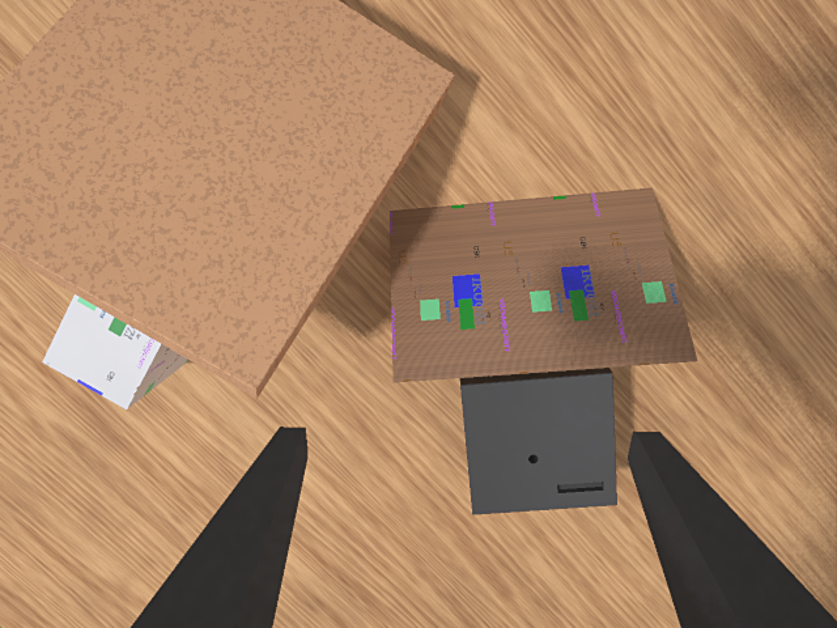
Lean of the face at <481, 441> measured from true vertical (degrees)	90°
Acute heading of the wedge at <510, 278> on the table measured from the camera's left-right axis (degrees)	5°
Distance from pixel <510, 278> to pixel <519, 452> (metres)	0.098 m
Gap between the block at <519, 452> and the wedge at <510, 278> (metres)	0.011 m
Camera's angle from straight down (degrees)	14°
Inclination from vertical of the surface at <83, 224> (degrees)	59°
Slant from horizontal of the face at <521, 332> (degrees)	41°
